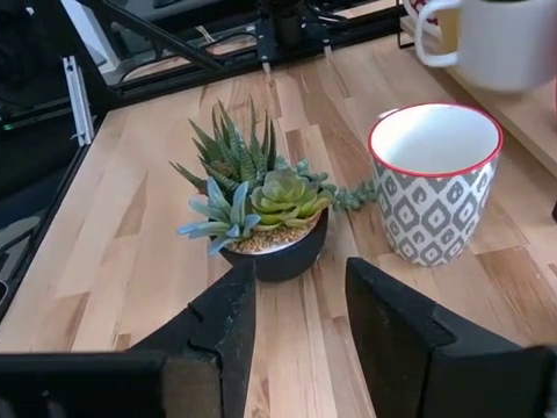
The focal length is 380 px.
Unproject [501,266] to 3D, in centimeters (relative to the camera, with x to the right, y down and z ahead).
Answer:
(17.2, 4.4, 29.4)

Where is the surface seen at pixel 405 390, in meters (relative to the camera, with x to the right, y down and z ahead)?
(0.024, 0.034, 0.070)

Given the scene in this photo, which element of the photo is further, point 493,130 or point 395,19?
point 395,19

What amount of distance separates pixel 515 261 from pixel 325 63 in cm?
44.5

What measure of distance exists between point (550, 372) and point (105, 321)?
36.3cm

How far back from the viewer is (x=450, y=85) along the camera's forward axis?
0.49 meters

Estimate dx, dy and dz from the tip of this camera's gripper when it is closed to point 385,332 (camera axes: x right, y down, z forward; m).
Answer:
(0.015, 0.007, -0.032)

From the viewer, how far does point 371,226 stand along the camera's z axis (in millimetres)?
352

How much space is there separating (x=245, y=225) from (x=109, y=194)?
0.29 metres

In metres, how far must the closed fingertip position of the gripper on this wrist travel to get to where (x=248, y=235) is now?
0.17

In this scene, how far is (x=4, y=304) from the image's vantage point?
0.37 m

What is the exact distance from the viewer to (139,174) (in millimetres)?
506

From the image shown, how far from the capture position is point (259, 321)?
0.31 metres

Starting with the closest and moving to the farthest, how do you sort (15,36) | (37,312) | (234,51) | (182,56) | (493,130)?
1. (493,130)
2. (37,312)
3. (182,56)
4. (234,51)
5. (15,36)

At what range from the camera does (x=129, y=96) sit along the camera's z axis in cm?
67.7

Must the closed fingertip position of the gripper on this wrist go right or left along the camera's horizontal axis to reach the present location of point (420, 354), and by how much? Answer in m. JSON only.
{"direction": "right", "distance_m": 0.017}

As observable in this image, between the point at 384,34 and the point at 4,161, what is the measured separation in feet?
3.90

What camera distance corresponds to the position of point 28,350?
33.4 cm

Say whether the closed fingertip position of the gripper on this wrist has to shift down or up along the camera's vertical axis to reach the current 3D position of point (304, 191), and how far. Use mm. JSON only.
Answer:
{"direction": "up", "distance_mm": 33}

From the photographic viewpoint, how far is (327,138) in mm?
469

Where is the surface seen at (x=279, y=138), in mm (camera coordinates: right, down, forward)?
(0, -91, 491)

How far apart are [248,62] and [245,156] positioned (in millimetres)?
414

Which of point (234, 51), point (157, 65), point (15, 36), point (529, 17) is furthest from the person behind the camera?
point (15, 36)

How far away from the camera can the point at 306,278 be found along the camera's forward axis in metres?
0.33

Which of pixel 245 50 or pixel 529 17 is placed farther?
pixel 245 50

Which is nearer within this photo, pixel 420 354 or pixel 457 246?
pixel 420 354

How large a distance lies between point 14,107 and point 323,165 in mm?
680
